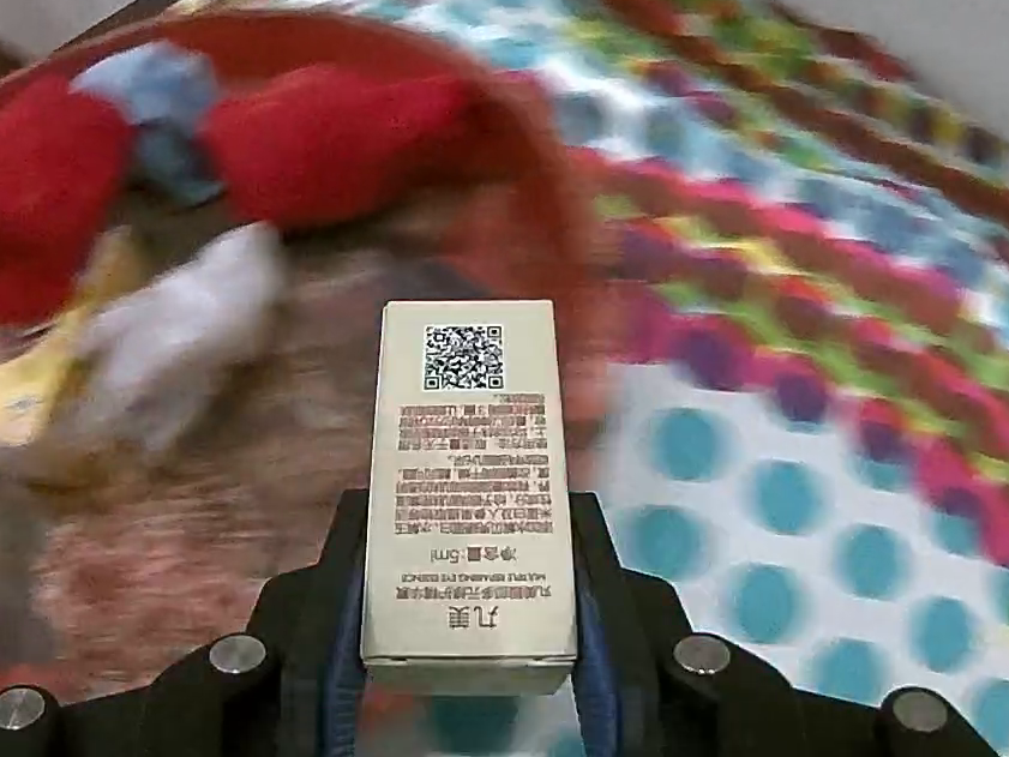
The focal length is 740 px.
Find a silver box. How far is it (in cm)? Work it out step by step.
Location: (468, 473)
Endpoints: (370, 496), (568, 496)
Size in the image = 568 - 370 = 198 px
True size ≈ 2.8 cm
Depth = focal length * true size / size in the image = 740 * 2.8 / 198 = 10.5 cm
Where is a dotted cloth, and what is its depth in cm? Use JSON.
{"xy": [892, 353], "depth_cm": 22.8}
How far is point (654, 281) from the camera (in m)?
0.25
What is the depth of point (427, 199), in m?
0.27
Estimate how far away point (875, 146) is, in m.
0.29
